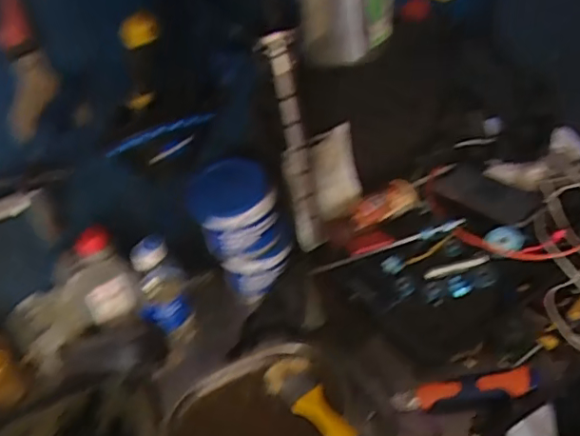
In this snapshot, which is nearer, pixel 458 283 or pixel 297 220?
pixel 458 283

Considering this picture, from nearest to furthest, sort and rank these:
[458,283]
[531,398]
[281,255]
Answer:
1. [531,398]
2. [458,283]
3. [281,255]

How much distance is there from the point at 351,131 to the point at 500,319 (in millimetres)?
336

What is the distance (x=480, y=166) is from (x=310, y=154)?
285mm

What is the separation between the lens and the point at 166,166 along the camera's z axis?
2.252 ft

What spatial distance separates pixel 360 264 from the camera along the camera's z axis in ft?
2.415

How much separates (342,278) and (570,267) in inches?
11.53

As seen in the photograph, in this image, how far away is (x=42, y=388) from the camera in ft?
2.316

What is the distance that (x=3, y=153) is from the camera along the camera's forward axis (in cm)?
56.4

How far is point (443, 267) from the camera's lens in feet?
2.338

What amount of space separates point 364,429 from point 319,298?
0.574 feet

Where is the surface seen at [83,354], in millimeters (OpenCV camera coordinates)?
(-258, 170, 681)

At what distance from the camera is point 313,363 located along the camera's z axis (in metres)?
0.680

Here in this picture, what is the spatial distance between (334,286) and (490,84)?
0.372 metres

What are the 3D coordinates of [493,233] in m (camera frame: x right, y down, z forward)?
(0.272, 0.021, 0.730)

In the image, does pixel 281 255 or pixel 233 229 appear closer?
pixel 233 229

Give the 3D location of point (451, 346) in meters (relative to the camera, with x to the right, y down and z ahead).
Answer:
(0.193, 0.155, 0.654)

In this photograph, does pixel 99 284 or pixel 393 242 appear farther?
pixel 393 242

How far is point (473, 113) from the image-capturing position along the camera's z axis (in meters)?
0.855

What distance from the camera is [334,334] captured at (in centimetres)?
70.6

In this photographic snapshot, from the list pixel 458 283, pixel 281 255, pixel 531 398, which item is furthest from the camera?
pixel 281 255

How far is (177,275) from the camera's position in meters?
0.730

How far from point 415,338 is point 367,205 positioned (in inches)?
7.81
